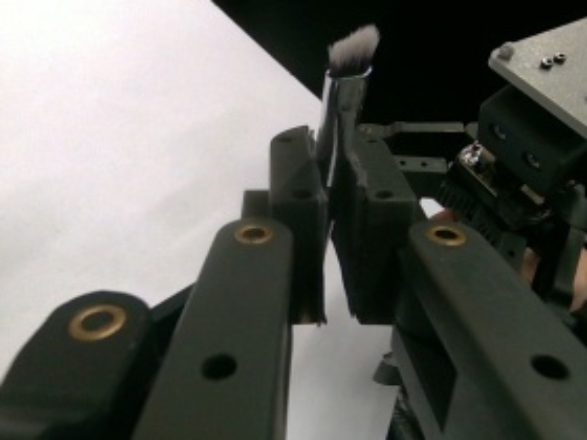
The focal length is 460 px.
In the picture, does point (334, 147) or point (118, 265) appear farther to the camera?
point (118, 265)

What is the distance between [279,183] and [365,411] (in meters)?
0.23

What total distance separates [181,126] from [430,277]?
0.32 metres

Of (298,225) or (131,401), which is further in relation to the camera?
(298,225)

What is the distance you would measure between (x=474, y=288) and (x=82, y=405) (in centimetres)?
5.3

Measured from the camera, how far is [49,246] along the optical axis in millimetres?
232

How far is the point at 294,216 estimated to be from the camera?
0.09m

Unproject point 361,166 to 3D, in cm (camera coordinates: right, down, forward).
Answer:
(1.4, -1.1, 9.6)

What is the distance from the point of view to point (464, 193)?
220 mm

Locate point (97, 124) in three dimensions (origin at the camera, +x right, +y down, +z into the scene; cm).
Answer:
(-13.2, -6.5, 30.6)

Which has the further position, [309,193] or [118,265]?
[118,265]

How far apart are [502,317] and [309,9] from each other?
1.15m

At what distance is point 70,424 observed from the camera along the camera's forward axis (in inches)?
1.88

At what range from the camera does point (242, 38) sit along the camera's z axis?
1.727ft

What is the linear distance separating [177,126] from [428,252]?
310 millimetres

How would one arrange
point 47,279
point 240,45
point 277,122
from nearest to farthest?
point 47,279, point 277,122, point 240,45

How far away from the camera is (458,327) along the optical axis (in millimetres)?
62

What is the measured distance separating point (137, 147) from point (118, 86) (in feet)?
0.21

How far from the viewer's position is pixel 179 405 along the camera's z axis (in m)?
0.05

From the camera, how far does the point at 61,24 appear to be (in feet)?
1.15

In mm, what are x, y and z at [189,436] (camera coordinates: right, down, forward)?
(-10, 21, 46)

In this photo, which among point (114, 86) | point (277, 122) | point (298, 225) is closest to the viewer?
point (298, 225)

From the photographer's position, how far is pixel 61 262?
0.23 metres
